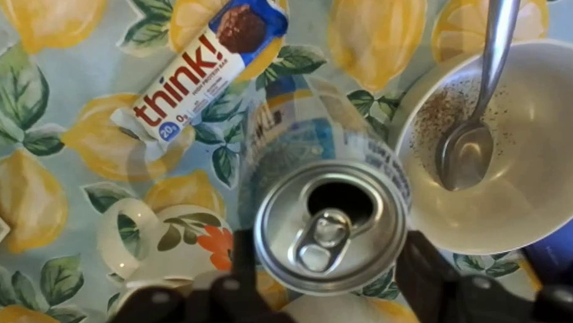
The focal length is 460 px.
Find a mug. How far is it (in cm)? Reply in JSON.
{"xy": [185, 232], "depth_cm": 31.6}
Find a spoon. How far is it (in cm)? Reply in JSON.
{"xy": [464, 151], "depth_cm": 33.6}
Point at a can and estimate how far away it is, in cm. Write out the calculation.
Pixel: (326, 188)
Edge pixels: (243, 179), (410, 193)
Span in pixels = sqrt((410 - 243)**2 + (193 - 179)**2) = 168 px
True span ~ 6.0 cm
Depth = focal length * true span / span in pixels = 460 * 6.0 / 168 = 16.4 cm
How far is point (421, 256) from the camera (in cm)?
14.6
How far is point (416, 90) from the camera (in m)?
0.297
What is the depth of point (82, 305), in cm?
40.1
